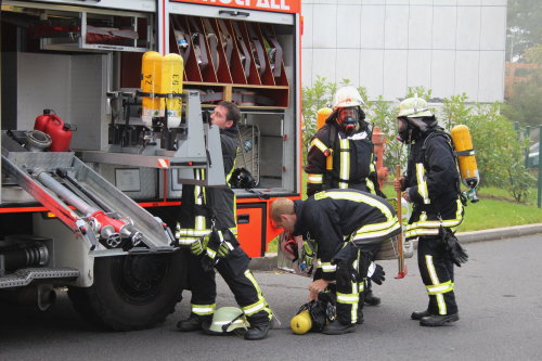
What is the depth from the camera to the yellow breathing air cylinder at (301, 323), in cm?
1203.9
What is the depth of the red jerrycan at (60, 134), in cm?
1220.5
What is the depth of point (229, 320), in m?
11.99
